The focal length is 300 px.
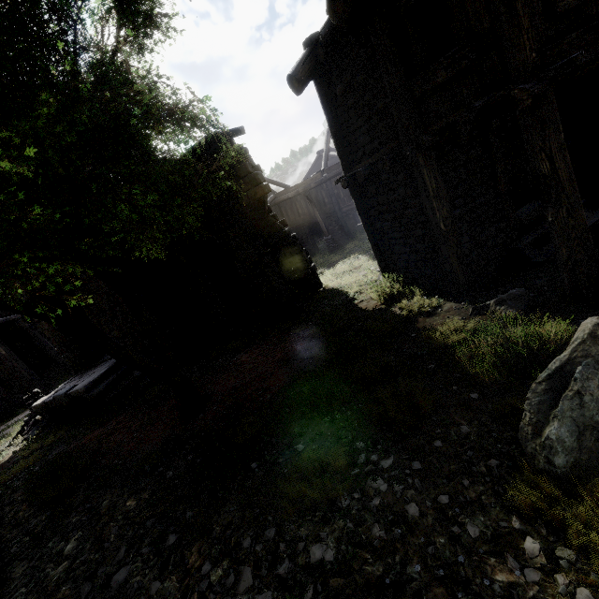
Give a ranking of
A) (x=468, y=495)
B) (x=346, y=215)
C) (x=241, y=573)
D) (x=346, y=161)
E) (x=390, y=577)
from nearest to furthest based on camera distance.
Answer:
(x=390, y=577), (x=468, y=495), (x=241, y=573), (x=346, y=161), (x=346, y=215)

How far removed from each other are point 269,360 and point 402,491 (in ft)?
18.1

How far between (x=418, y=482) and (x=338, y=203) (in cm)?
2143

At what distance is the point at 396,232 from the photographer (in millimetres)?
8195

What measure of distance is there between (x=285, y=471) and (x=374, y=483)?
4.51ft

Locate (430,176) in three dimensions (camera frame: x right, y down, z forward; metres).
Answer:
(2.79, -2.61, 6.35)

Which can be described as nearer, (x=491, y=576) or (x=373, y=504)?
(x=491, y=576)

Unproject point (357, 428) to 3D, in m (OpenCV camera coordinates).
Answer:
(0.91, 2.00, 4.65)

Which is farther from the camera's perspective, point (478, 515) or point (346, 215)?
point (346, 215)

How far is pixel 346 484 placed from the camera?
360cm

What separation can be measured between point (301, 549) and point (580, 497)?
108 inches

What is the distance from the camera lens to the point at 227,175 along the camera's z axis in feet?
32.6

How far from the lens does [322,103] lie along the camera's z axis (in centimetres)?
816

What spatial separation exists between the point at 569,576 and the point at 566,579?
0.14 meters

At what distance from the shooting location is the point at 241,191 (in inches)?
380

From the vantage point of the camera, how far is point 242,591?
3.16 metres

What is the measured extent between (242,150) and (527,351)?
820 centimetres

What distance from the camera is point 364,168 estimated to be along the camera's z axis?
782cm

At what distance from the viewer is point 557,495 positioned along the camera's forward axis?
2637mm

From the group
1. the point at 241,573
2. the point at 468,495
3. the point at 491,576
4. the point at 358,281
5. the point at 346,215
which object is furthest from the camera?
the point at 346,215

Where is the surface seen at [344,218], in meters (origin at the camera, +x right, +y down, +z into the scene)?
(3.48, -6.20, 22.95)

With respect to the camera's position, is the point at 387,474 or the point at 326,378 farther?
the point at 326,378

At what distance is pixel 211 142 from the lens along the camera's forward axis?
31.5ft
